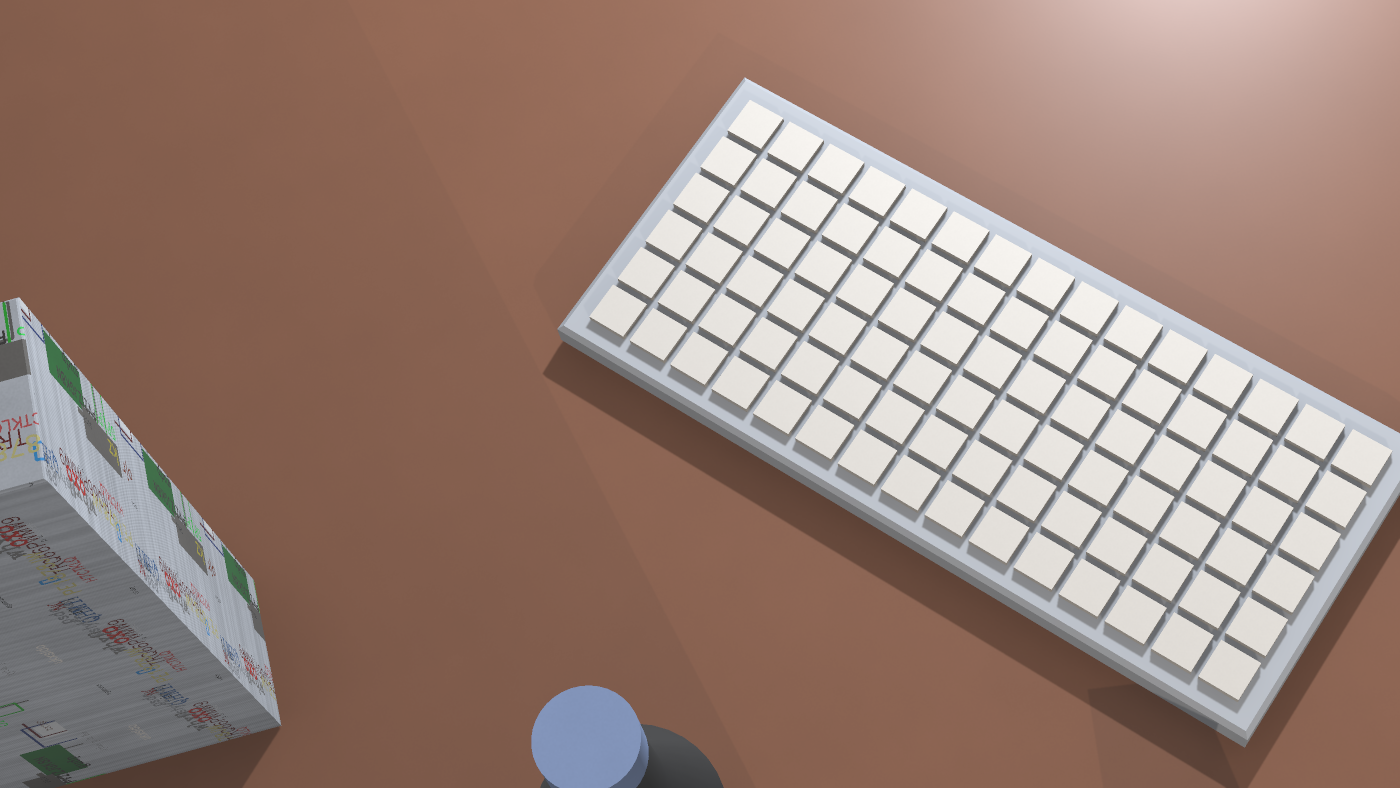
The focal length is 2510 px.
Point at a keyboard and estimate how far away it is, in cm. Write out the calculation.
Pixel: (996, 405)
Opposite edges: (658, 194), (1335, 598)
Apparent size = √((1335 − 658)² + (598 − 194)²) = 788 px
Physical size ≈ 30.0 cm
Distance = focal length × physical size / apparent size = 2510 × 30.0 / 788 = 95.6 cm
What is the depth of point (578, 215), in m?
1.002
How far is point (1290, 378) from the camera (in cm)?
92.9
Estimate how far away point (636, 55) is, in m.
1.028
